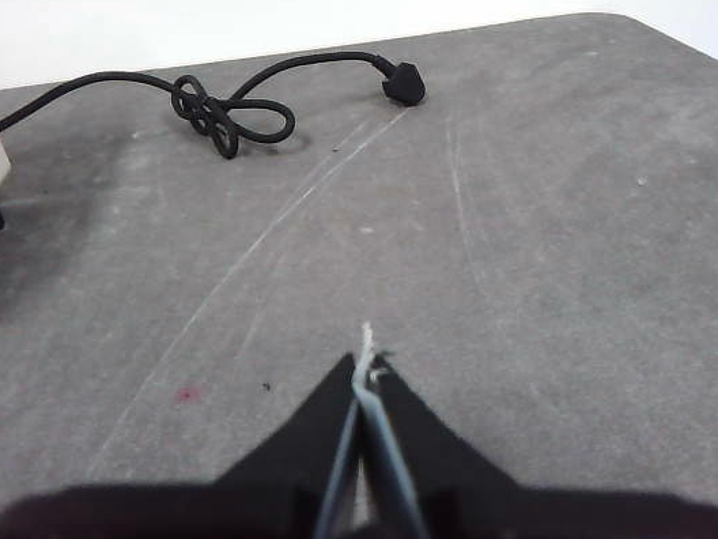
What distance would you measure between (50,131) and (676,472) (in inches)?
21.87

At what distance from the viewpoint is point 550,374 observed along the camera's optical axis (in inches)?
10.75

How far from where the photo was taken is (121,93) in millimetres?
627

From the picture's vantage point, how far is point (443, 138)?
0.479m

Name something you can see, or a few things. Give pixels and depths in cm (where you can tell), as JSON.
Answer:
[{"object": "cord", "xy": [225, 109]}, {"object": "table", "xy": [571, 226], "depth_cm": 36.4}]

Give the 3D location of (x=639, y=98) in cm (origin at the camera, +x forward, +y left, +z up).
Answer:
(50.5, -23.3, 14.2)

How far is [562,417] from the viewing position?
254 mm

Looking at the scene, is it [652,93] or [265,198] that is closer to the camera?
[265,198]

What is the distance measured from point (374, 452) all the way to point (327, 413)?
1.2cm

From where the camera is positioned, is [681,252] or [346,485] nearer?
[346,485]

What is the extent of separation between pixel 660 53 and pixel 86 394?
57.6 centimetres

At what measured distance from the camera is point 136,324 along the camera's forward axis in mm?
327

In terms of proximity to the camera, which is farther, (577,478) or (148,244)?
(148,244)

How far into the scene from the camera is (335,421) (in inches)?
3.78

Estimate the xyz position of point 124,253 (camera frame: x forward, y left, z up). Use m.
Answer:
(0.385, 0.146, 0.010)

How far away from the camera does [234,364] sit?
29.6cm

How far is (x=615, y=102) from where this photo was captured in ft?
1.653

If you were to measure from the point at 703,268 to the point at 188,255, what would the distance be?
29.1 centimetres
